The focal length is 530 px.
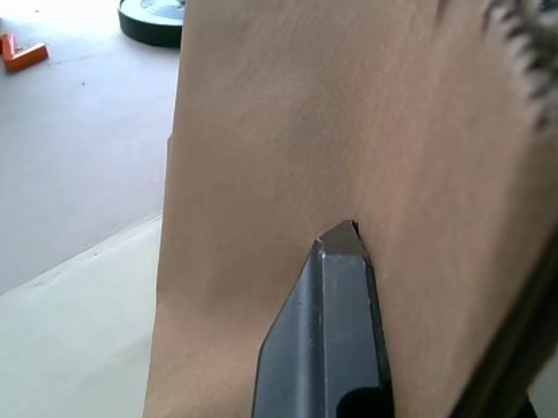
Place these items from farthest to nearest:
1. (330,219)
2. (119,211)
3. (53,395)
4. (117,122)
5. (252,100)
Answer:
(117,122), (119,211), (53,395), (252,100), (330,219)

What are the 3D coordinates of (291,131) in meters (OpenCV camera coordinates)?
(0.003, -0.017, 0.118)

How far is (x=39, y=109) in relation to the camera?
12.48 inches

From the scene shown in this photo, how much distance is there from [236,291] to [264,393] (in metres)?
0.069

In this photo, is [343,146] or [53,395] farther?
[53,395]

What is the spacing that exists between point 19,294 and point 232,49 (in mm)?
125

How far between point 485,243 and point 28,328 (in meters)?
0.172

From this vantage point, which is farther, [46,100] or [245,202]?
[46,100]

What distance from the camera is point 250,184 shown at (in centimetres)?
12.8

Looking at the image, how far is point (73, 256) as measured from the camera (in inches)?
8.41

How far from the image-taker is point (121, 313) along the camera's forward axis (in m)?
0.188

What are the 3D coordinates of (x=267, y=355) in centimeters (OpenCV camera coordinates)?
(-0.1, 1.9, 6.9)

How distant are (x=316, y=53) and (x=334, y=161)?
0.086ft

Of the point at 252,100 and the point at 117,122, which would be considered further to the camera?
the point at 117,122

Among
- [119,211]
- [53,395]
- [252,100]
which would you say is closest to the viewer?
[252,100]

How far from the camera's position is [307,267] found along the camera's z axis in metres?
0.076

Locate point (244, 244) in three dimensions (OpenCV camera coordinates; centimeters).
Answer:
(-0.8, 0.9, 13.0)

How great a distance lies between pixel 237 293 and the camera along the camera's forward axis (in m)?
0.133

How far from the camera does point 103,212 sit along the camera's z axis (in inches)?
9.29

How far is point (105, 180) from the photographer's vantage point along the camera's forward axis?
255 millimetres

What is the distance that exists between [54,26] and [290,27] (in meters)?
0.363

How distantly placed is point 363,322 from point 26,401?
0.138 m

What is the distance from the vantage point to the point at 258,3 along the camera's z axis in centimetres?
13.1
